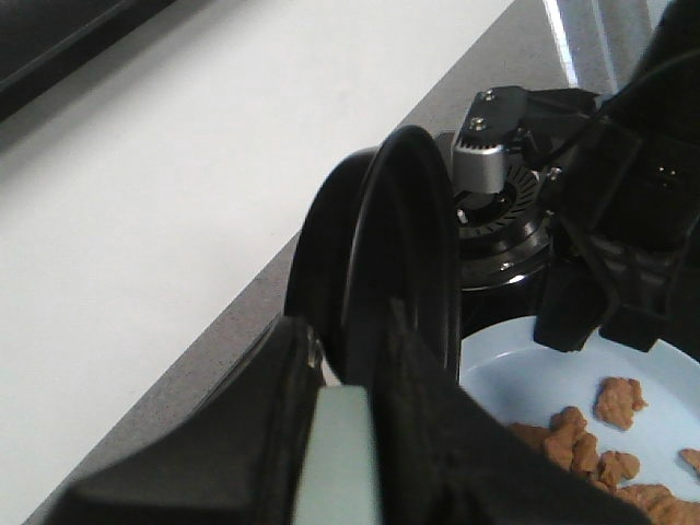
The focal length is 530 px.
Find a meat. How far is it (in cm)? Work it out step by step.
Pixel: (620, 399)
Endpoints: (615, 425), (628, 378)
Span in pixels = √((628 - 615)² + (425 - 378)²) = 49 px
Actual span ≈ 2.9 cm
Depth = focal length × actual span / span in pixels = 530 × 2.9 / 49 = 31.4 cm
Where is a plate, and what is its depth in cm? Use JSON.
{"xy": [521, 380], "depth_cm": 33.2}
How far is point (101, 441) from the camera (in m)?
0.573
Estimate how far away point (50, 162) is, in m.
0.505
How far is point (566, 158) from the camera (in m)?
0.261
